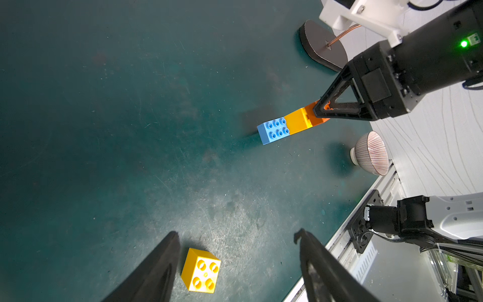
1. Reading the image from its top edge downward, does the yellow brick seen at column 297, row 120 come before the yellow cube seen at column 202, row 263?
yes
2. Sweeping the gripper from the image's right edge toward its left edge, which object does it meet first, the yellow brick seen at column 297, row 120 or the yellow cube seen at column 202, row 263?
the yellow brick
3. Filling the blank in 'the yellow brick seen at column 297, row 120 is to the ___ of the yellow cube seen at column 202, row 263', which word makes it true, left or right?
right
